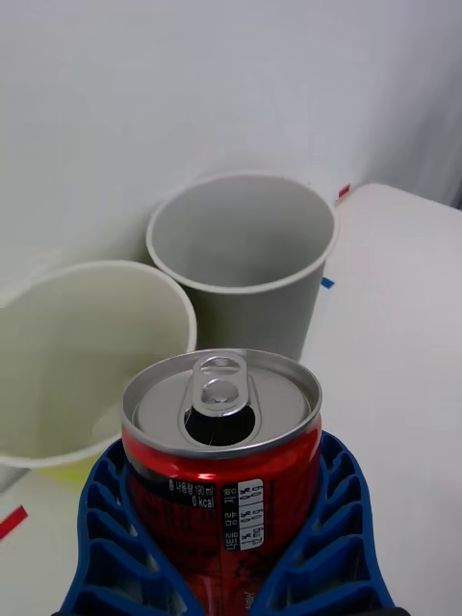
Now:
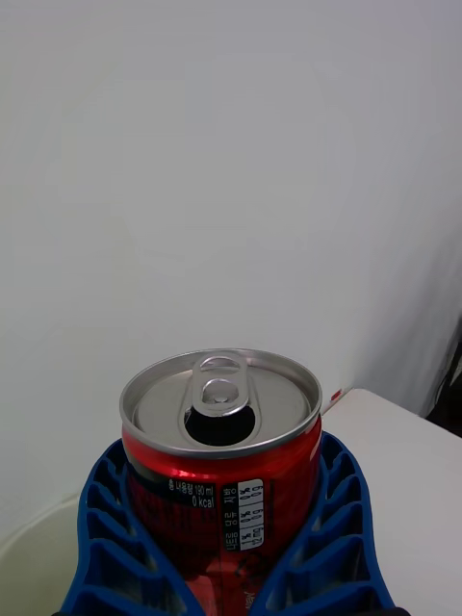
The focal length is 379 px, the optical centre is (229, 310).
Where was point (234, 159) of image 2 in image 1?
out of view
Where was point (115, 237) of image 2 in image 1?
out of view
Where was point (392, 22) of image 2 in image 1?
out of view
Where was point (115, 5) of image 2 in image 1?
out of view
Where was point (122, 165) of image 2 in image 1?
out of view
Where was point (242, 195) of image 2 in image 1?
out of view
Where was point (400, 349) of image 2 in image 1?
[424, 139]
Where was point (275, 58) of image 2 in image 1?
out of view
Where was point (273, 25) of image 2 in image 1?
out of view
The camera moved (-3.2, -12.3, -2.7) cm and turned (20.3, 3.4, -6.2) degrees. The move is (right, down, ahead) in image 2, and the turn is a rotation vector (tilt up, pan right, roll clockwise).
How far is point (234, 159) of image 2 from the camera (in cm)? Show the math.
Match in image 1: out of view, so can't triangulate
Depth ≈ 39.8 cm
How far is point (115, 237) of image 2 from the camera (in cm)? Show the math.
Match in image 1: out of view, so can't triangulate
Depth ≈ 33.5 cm
